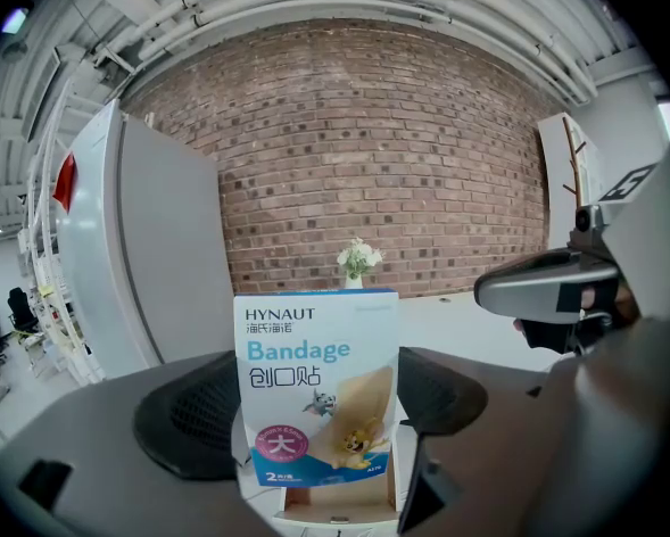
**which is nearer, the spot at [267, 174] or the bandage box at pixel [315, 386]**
the bandage box at pixel [315, 386]

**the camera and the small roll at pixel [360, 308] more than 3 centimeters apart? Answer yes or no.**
I don't see any small roll in this image.

